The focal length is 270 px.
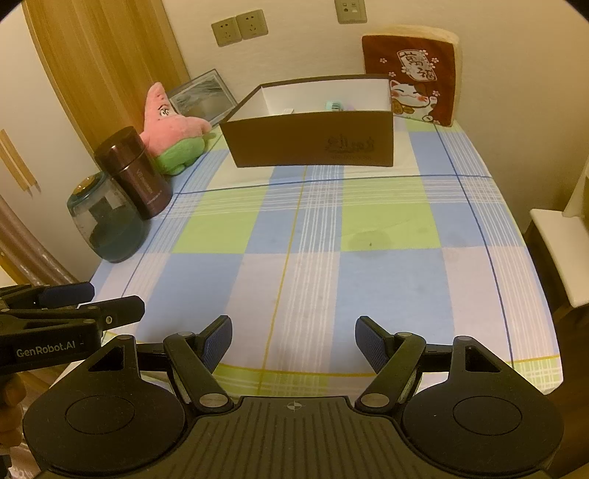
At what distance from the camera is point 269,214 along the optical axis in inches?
18.60

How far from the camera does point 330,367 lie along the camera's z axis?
0.286 meters

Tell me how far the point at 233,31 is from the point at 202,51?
126 millimetres

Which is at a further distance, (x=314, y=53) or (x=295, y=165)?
(x=314, y=53)

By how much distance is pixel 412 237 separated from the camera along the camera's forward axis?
0.376 meters

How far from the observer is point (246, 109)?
600mm

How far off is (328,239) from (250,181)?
9.37 inches

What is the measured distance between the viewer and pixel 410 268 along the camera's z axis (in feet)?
1.132

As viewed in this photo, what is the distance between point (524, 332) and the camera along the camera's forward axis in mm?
241

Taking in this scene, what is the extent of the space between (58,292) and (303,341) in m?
0.265

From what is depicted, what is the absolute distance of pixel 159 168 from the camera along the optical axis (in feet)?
1.950

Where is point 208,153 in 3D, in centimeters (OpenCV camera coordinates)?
(-22.6, -26.9, 67.8)

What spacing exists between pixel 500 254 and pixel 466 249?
0.189 ft

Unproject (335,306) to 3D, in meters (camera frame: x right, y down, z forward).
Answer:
(0.053, 0.063, 0.334)

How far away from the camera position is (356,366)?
0.280 metres

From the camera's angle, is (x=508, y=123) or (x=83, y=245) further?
(x=83, y=245)

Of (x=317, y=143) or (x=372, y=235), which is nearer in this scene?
(x=372, y=235)
